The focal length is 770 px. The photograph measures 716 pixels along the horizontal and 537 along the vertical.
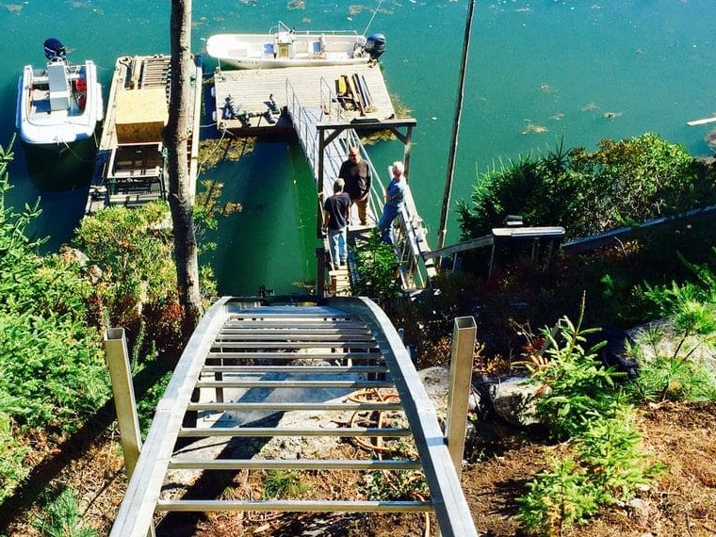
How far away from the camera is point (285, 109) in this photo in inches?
814

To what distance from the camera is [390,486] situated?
4.86 metres

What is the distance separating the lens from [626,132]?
20.9 metres

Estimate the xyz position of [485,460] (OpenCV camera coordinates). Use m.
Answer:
(0.84, 1.28, 5.22)

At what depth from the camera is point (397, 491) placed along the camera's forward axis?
4.83 meters

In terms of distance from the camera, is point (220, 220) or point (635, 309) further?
point (220, 220)

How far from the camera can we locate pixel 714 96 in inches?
901

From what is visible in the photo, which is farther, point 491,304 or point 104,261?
point 104,261

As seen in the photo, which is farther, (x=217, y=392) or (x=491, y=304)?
(x=491, y=304)

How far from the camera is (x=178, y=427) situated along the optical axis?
9.32 ft

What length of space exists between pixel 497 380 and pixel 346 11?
22903 mm

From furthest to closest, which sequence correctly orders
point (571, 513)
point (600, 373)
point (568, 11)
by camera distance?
point (568, 11), point (600, 373), point (571, 513)

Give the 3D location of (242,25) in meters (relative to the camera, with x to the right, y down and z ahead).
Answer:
(-3.83, -7.98, 25.47)

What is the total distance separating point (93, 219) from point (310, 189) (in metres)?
6.60

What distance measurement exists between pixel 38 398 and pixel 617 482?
13.2 ft

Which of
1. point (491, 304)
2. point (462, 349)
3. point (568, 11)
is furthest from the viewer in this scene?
point (568, 11)

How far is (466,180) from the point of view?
62.2ft

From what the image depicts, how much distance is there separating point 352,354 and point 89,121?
16990 millimetres

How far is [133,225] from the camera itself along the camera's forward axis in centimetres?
1324

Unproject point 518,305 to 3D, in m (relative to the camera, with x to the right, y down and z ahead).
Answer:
(1.54, 0.37, 7.77)

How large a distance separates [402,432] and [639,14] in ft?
88.7

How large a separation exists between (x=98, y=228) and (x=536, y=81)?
1478cm

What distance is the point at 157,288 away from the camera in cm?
1093
